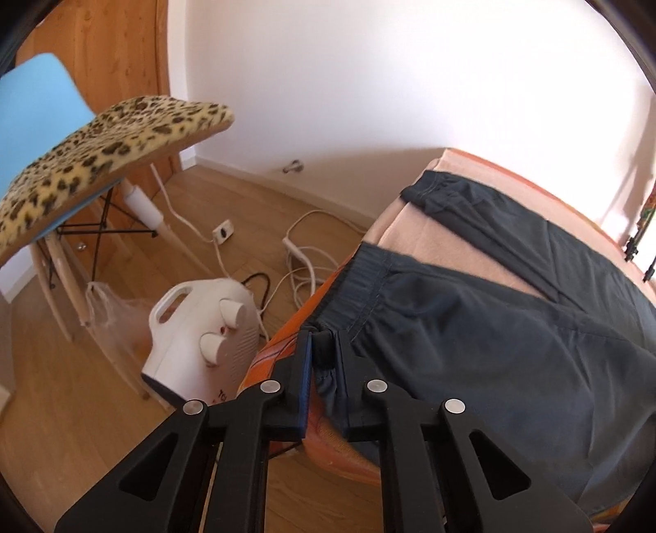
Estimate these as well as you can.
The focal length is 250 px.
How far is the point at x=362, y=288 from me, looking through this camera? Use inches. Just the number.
5.9
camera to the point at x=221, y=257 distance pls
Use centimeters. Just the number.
69.7
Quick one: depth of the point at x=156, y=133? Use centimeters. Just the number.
19.2
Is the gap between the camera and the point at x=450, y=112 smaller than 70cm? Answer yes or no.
Yes.
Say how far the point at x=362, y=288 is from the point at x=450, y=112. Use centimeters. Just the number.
57.0
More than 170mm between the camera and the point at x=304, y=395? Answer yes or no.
No.
